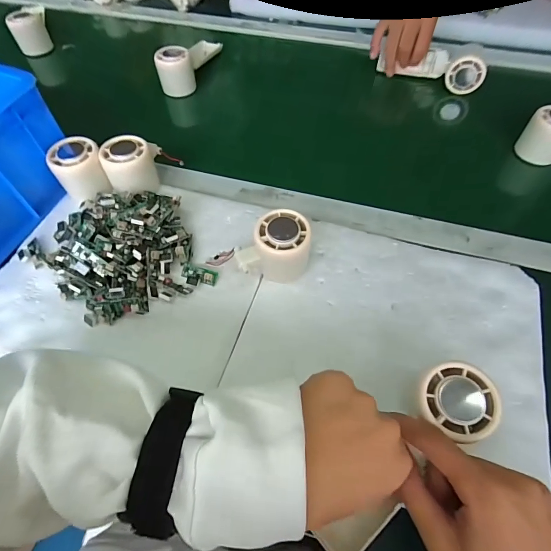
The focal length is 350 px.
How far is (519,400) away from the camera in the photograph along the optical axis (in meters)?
0.306

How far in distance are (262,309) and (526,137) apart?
417 mm

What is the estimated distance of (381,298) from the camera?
0.355m

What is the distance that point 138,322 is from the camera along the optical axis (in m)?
0.345

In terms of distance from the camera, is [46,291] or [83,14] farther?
[83,14]

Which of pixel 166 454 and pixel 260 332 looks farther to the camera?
pixel 260 332

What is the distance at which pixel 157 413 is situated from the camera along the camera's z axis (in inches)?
7.72

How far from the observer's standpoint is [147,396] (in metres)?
0.202

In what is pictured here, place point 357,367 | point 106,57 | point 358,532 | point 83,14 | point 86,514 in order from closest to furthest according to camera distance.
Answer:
point 86,514 < point 358,532 < point 357,367 < point 83,14 < point 106,57

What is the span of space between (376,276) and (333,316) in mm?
66

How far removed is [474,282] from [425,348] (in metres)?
0.104

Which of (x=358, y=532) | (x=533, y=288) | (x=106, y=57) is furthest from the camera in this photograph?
(x=106, y=57)

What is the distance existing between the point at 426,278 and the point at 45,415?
343 mm

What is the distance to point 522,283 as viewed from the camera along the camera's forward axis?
0.363 metres

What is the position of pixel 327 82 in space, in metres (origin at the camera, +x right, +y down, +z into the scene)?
(0.122, -0.452, 0.833)

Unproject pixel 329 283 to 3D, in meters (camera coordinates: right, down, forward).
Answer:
(0.056, 0.008, 0.368)

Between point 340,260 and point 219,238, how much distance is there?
13.7 cm

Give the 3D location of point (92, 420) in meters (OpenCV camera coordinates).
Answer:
(-0.093, 0.073, 0.179)

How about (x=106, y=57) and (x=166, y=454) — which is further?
(x=106, y=57)

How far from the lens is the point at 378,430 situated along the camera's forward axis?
200 mm

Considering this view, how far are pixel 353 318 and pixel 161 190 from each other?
27.8 cm

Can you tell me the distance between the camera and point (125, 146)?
0.400 meters

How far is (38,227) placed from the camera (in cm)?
41.0
